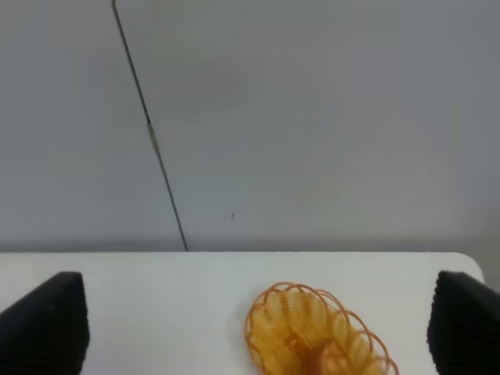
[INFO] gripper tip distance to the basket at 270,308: 17.6 inches
